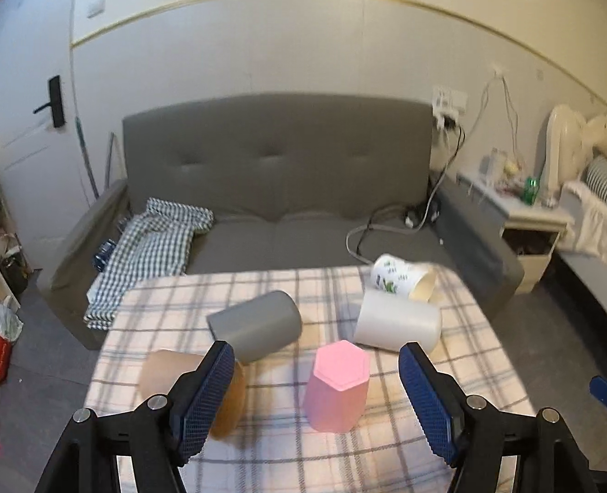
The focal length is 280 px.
Relative to the camera, pixel [188, 198] sits at a depth of 97 cm.
Relative to the camera, pixel [395, 67] sits at a depth of 87 cm.
Relative to the camera, pixel [278, 423] sits at a depth of 26 cm.
